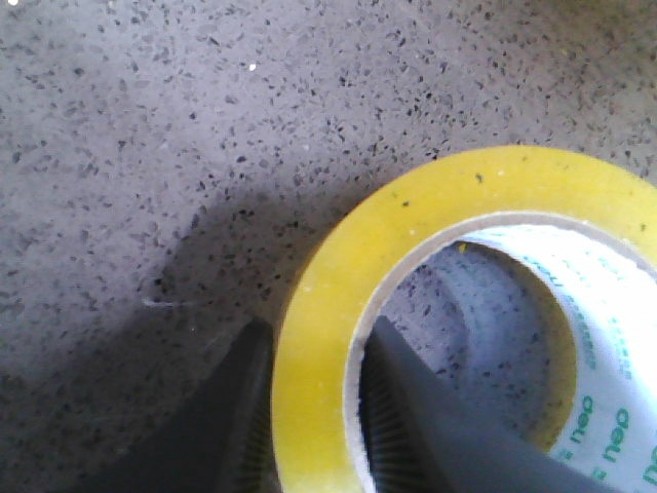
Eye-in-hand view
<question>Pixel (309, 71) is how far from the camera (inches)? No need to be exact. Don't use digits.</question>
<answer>six inches</answer>
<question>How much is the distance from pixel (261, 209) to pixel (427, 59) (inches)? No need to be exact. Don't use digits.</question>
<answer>three inches</answer>
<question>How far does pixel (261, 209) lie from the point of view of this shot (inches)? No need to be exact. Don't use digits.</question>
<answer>six inches</answer>
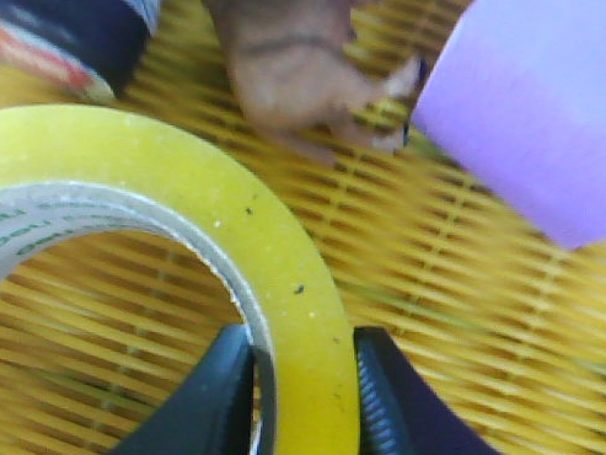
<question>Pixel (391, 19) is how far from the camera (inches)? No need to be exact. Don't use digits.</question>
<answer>seven inches</answer>
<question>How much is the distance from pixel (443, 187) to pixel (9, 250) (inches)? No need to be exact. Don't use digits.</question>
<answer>five inches</answer>
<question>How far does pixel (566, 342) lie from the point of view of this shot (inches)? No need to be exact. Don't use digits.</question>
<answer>seven inches</answer>
